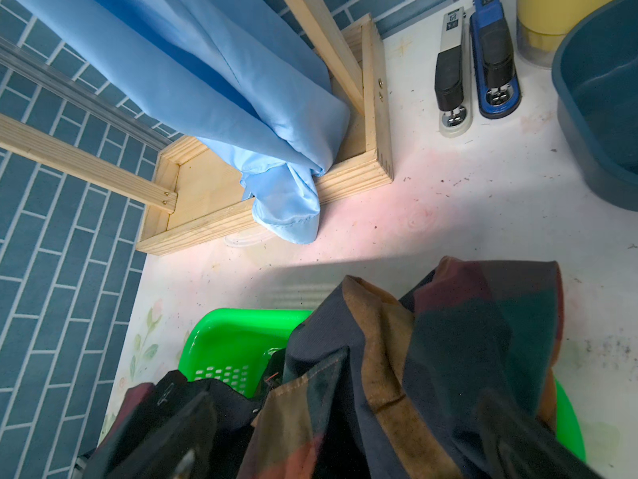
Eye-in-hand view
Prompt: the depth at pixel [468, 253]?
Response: Pixel [468, 253] appears at a camera distance of 27.2 centimetres.

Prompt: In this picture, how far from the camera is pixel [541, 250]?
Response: The distance between the camera and pixel [541, 250] comes out to 23.7 centimetres.

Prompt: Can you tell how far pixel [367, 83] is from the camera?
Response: Pixel [367, 83] appears at a camera distance of 35.5 centimetres.

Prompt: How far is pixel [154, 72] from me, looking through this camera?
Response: The image puts pixel [154, 72] at a depth of 17.1 centimetres.

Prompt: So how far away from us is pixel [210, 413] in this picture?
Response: The depth at pixel [210, 413] is 9.5 centimetres.

